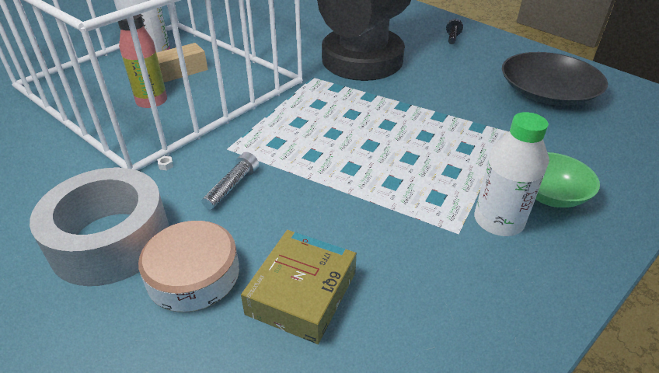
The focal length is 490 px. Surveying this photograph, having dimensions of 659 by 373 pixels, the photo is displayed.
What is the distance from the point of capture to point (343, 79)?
74.6cm

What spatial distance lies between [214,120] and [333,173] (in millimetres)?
194

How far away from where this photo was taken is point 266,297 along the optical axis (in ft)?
1.33

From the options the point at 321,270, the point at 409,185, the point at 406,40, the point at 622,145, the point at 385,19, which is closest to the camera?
the point at 321,270

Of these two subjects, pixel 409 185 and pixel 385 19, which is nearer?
pixel 409 185

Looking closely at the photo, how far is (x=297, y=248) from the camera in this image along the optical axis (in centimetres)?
44.7

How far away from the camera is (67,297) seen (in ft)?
1.45

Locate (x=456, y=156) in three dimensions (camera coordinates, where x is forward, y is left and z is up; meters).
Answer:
(0.601, -0.155, 0.037)

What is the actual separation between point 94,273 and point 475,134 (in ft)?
1.54

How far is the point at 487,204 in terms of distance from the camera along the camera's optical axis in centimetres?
49.0

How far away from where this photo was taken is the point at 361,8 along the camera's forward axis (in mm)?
670

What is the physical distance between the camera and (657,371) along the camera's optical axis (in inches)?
50.00

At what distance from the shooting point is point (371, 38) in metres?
0.73

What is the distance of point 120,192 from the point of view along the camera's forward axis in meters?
0.50

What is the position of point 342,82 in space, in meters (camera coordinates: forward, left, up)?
(0.739, -0.019, 0.156)

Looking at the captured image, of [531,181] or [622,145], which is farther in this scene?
[622,145]

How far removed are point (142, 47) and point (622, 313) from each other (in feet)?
4.69

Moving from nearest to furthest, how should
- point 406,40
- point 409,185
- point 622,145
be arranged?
point 409,185 → point 622,145 → point 406,40

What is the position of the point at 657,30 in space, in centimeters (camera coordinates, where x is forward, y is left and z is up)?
(227.3, -151.7, 72.0)

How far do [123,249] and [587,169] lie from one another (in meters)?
0.48

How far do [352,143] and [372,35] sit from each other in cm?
19.9

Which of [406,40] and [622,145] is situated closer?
[622,145]

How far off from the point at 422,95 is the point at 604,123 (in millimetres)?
245
